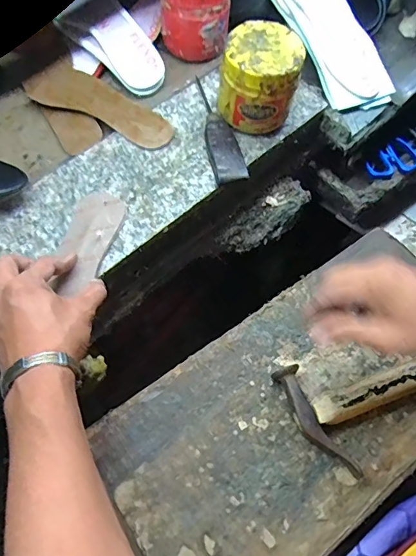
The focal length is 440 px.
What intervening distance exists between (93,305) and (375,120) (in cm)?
48.1

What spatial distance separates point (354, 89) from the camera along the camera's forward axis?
0.61 metres

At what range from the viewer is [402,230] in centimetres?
72.1

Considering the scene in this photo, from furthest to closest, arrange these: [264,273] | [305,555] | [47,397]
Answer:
[264,273] > [305,555] > [47,397]

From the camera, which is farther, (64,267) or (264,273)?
(264,273)

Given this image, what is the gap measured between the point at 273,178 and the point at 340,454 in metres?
0.37

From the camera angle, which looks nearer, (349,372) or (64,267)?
(64,267)

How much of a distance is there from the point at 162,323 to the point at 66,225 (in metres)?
0.53

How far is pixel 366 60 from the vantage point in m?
0.62

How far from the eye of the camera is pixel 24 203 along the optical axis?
51.1 cm

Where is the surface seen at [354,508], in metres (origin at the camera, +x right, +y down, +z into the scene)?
(0.151, 0.238, 0.452)

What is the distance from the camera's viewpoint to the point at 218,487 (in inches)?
17.96

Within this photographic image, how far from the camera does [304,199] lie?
0.64 metres

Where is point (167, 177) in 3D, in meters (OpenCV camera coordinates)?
(-0.050, -0.124, 0.539)

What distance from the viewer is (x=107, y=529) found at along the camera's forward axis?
0.28m

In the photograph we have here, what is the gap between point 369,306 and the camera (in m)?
0.38

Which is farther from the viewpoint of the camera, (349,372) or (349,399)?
(349,372)

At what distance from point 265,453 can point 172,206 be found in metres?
0.30

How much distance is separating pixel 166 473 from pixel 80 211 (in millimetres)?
306

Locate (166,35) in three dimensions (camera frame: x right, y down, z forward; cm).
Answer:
(-6.0, -35.0, 63.3)

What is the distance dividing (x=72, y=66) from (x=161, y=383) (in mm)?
462

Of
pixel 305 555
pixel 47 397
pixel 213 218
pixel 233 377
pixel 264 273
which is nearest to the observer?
pixel 47 397

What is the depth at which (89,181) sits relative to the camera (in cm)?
53.0
